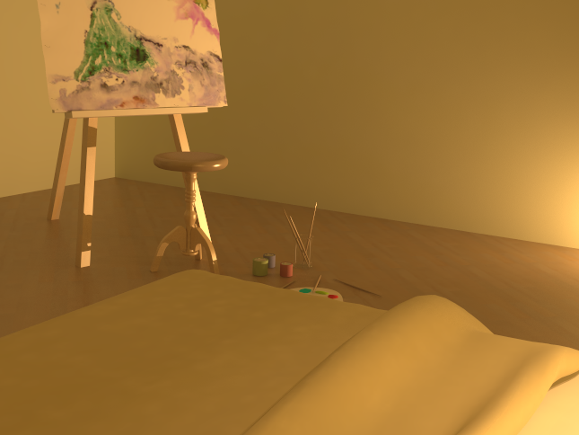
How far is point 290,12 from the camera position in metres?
5.25

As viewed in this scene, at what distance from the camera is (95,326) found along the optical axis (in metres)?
1.90

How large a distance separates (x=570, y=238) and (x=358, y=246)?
1253 millimetres

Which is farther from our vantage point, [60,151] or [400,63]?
[400,63]

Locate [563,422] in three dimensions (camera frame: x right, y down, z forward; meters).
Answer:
(0.54, 0.41, 1.58)

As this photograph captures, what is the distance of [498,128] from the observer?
467 centimetres

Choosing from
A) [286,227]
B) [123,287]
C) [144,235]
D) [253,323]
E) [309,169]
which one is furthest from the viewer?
[309,169]

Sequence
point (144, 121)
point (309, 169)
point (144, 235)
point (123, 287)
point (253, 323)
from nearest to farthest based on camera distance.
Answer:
1. point (253, 323)
2. point (123, 287)
3. point (144, 235)
4. point (309, 169)
5. point (144, 121)

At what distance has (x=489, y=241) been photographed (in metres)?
4.66

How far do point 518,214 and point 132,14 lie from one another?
8.12 feet

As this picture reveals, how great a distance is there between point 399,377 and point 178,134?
284 centimetres

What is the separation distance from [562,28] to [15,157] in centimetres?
360

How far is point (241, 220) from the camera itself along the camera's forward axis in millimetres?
4956

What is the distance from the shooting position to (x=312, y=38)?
5.20 m

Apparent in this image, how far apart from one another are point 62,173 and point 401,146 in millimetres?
2065

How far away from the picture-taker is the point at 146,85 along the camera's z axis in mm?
4038

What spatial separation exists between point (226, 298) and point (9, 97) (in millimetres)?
3740

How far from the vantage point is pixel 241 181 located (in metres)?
5.68

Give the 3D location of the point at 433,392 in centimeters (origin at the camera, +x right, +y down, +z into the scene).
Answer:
(29, 35, 161)

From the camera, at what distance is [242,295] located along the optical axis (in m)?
2.17

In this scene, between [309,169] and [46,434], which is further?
[309,169]

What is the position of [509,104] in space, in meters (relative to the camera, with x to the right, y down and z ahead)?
(1.29, -0.66, 4.62)

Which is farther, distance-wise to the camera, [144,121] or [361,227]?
[144,121]
